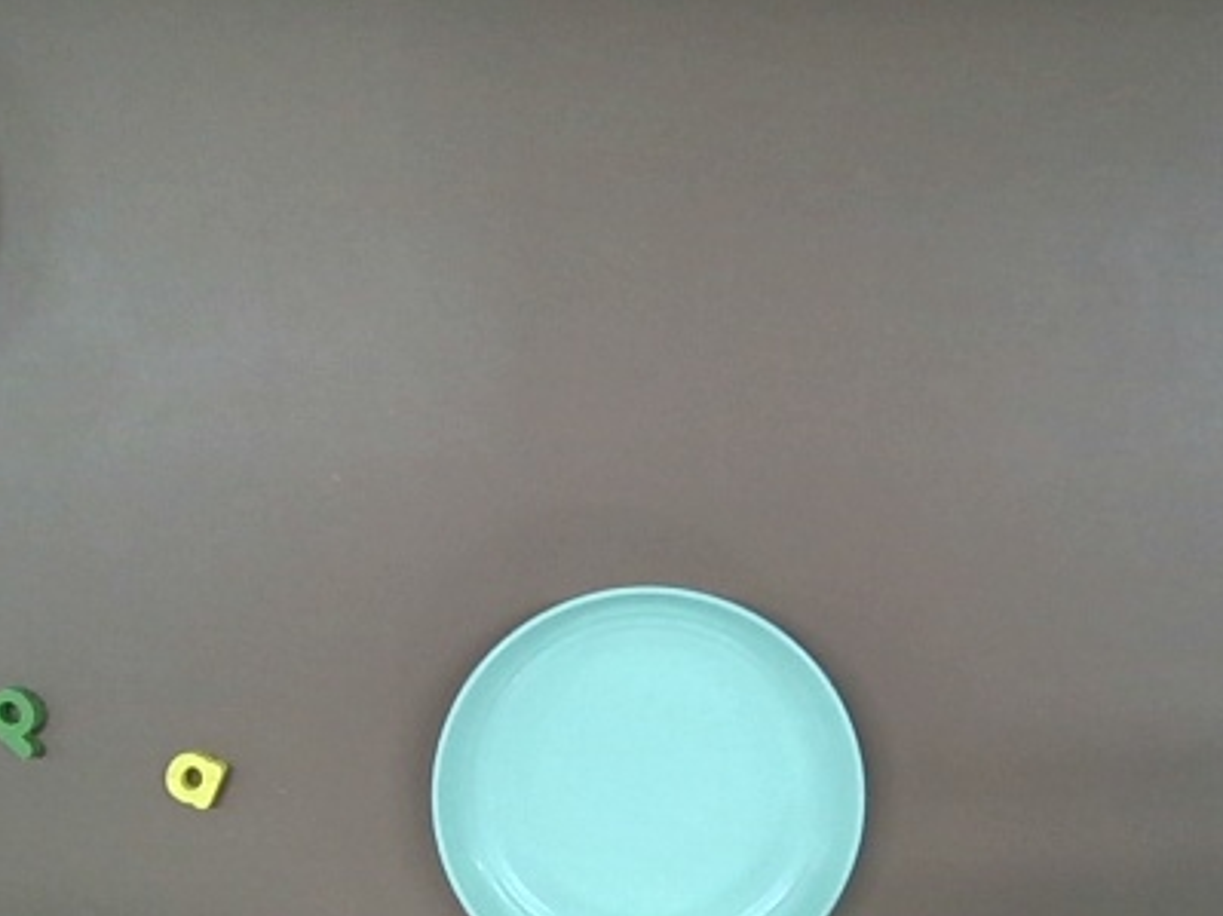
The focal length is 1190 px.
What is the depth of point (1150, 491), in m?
0.547
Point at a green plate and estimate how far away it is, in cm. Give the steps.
Pixel: (651, 798)
Edges: (433, 796), (865, 796)
Apparent size = 865 - 433 = 432 px
Actual size ≈ 19.9 cm
Distance = focal length · actual size / apparent size = 1190 · 19.9 / 432 = 54.8 cm
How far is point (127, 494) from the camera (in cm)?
55.9
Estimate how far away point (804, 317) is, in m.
0.542
